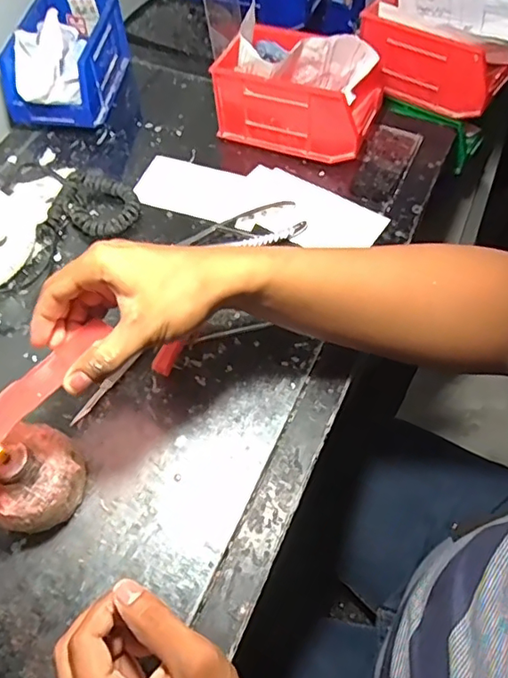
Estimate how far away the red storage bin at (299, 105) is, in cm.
62.1
